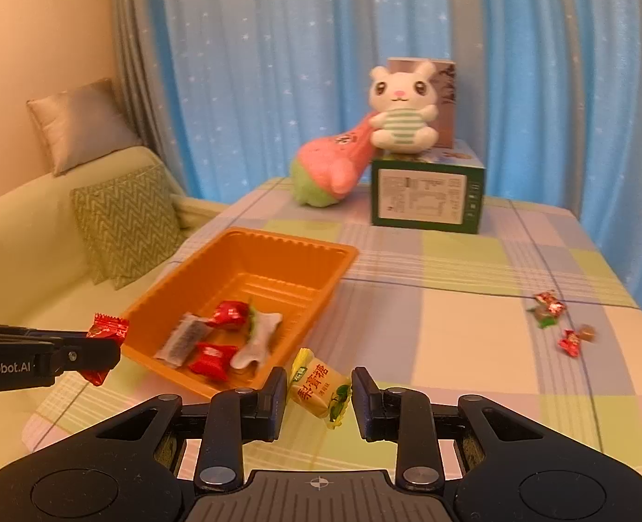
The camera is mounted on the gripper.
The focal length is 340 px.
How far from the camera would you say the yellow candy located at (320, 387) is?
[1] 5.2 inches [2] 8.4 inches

[1]

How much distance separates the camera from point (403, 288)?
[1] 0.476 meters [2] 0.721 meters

[1]

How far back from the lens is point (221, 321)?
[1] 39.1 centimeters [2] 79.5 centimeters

[1]

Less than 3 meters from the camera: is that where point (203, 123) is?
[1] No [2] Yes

[2]

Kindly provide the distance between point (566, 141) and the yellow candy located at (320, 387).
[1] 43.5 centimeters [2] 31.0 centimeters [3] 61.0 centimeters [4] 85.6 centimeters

[4]

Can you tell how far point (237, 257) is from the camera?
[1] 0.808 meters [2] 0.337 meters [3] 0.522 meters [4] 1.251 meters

[3]

